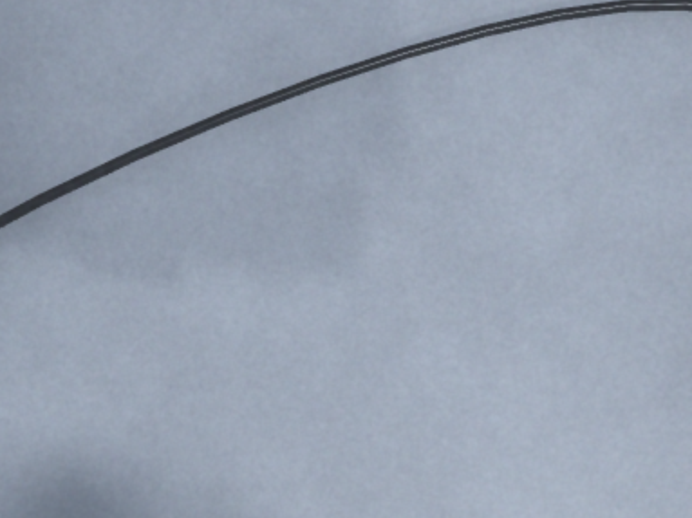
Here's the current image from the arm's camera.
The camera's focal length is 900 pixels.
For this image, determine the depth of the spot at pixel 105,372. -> About 22.2 cm.
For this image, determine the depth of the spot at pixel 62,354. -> About 22.2 cm.
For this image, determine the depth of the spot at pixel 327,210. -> About 23.3 cm.
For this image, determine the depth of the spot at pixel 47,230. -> About 22.9 cm.
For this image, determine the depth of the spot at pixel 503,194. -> About 23.7 cm.
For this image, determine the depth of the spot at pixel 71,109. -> About 23.5 cm.
